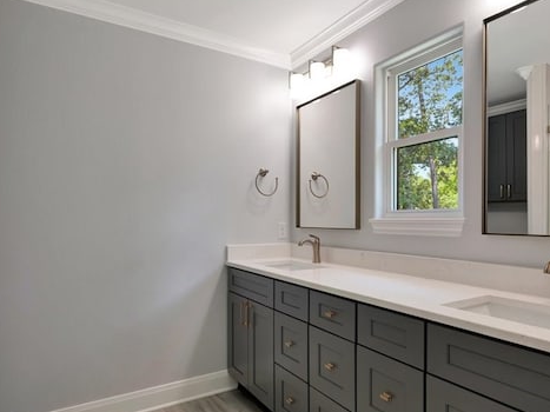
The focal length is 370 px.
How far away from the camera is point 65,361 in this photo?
2056mm

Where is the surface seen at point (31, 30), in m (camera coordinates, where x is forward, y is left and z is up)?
(2.00, 1.37, 0.98)

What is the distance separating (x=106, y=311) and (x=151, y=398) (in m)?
0.65

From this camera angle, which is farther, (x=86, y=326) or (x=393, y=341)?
(x=86, y=326)

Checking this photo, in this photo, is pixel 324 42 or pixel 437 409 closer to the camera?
pixel 437 409

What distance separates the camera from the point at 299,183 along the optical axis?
2.88 metres

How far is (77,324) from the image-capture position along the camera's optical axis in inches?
82.6

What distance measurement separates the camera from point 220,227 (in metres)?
2.61

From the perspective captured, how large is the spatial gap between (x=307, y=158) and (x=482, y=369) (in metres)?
1.92

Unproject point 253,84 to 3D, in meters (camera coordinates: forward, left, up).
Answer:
(2.79, 0.17, 0.92)

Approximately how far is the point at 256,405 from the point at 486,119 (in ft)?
6.95

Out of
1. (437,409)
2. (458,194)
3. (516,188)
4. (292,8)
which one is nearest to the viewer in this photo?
(437,409)

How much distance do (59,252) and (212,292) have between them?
1.02m

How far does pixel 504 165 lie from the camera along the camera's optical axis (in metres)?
1.65

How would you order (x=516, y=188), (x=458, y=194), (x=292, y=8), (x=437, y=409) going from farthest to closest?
(x=292, y=8) > (x=458, y=194) > (x=516, y=188) > (x=437, y=409)

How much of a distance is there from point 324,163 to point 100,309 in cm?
175

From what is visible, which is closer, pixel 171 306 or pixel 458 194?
pixel 458 194

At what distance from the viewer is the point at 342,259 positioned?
248 cm

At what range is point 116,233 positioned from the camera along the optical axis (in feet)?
7.29

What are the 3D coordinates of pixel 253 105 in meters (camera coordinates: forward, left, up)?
(2.78, 0.17, 0.76)

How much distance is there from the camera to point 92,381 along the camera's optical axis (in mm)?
2131

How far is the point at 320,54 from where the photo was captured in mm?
2705

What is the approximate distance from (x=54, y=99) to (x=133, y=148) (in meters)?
0.50
